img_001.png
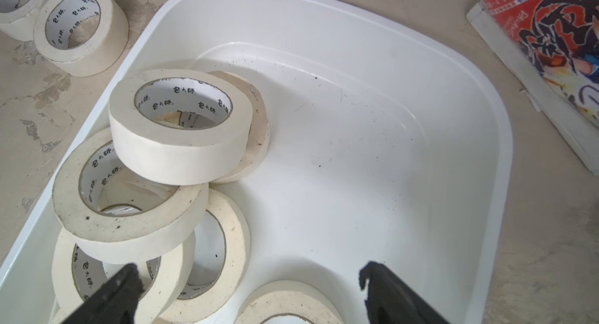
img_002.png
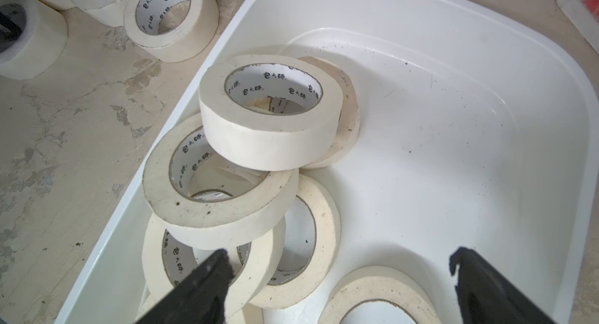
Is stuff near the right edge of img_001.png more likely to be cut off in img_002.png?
Yes.

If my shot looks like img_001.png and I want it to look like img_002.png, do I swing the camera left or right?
Left.

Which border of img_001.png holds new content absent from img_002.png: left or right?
Right.

